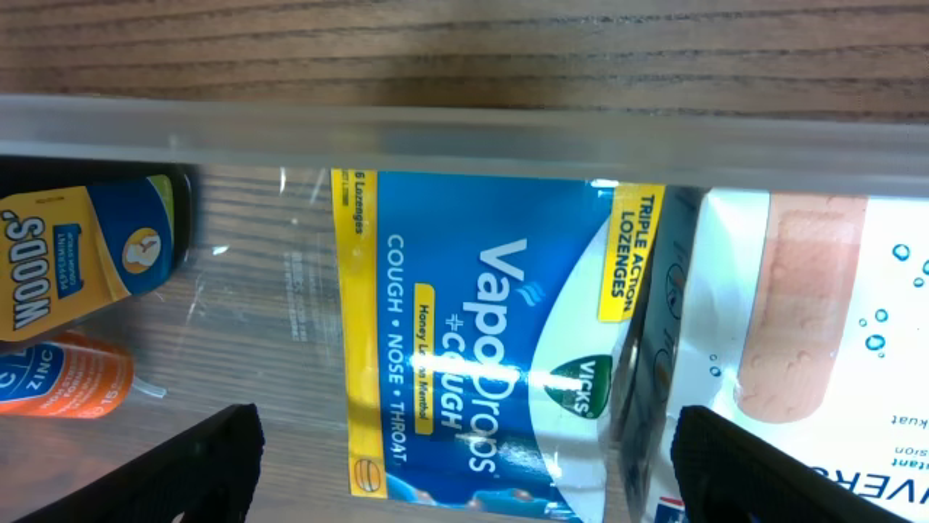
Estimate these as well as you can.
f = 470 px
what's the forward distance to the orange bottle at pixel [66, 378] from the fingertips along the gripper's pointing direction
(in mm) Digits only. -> 50
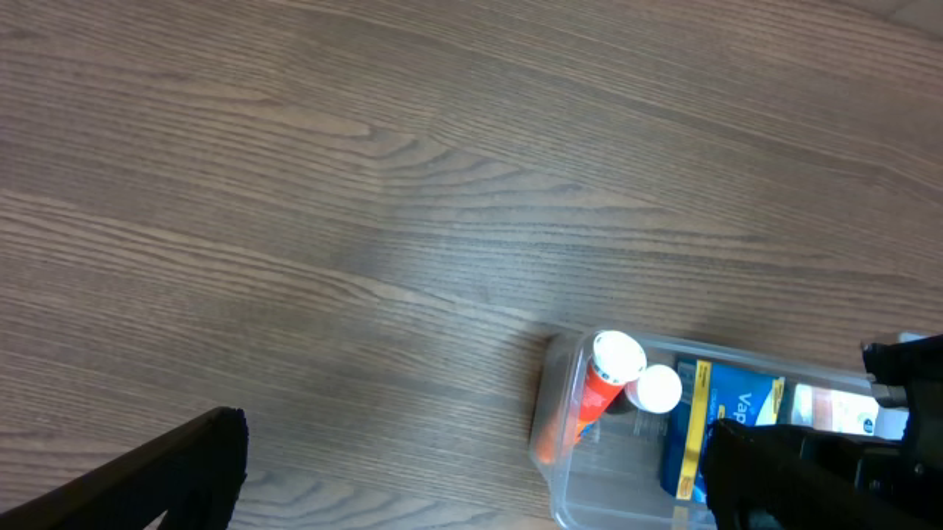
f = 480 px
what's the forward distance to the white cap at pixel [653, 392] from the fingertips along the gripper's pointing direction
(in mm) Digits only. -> 160
